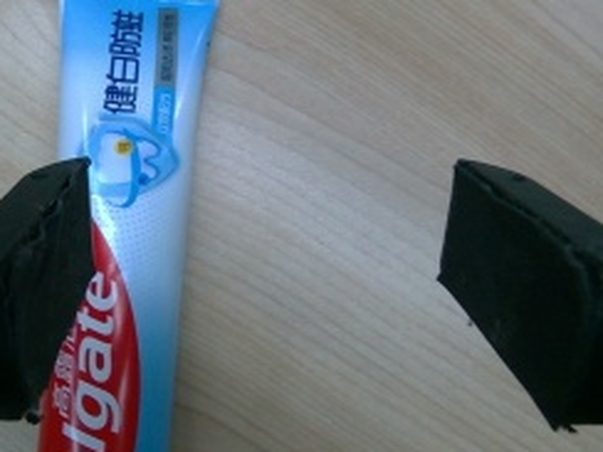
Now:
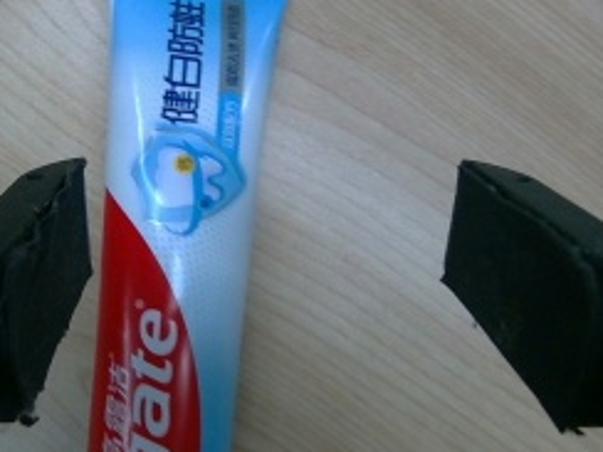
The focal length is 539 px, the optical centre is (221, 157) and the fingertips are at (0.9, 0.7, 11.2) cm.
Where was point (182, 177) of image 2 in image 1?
[121, 158]
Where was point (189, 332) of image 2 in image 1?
[128, 291]
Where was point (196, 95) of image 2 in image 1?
[134, 89]
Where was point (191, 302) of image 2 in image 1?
[130, 265]
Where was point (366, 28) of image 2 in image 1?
[290, 32]
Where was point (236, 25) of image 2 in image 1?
[170, 31]
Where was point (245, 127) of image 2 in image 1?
[179, 116]
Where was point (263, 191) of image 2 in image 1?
[199, 175]
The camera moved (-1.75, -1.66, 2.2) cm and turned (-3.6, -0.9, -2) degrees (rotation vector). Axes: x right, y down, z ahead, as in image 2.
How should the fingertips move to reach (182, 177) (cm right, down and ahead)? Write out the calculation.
Match in image 1: (121, 158)
Lens distortion: small
With the camera's turn undone = (121, 158) rotated by (3.6, 0.9, 2) degrees = (130, 121)
Shift in y = 121 - 177 = -56 px
Pixels from centre = 121 - 157 = -36 px
Depth = (focal length * move down - pixels from centre * move ahead) / shift = (539 * (-1.66) - (-36) * 2.2) / (-56) = (-894.74 - (-79.2)) / (-56) = -815.54 / (-56) = 14.6 cm
Right of the camera = (x - centre x) * depth / focal length = (182 - 221) * 14.6 / 539 = -1.1 cm
Down from the camera = (y - centre y) * depth / focal length = (177 - 157) * 14.6 / 539 = 0.5 cm
From the fingertips = (right, down, depth) - fingertips = (-1.1, 0.5, 14.6) - (0.9, 0.7, 11.2) = (-2.0, -0.2, 3.4) cm
If I closed now, would that point be between the fingertips? no
